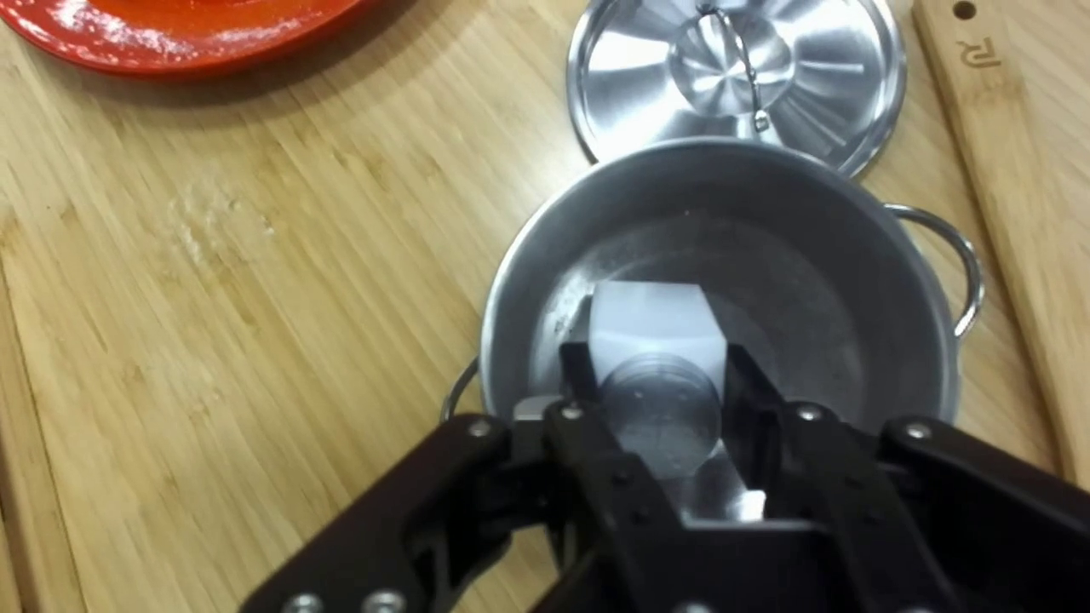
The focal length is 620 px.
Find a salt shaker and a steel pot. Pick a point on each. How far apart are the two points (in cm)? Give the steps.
Salt shaker: pixel (656, 320), depth ≈ 16.5 cm
Steel pot: pixel (861, 324), depth ≈ 18.0 cm
Gap in the image plane ≈ 6.2 cm
Depth gap = 18.0 - 16.5 = 1.5 cm
Total distance = √(gap in the image plane² + depth gap²) = √(6.2² + 1.5²) = 6.4 cm
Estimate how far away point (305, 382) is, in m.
0.240
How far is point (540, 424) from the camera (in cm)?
13.0
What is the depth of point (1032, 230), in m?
0.202
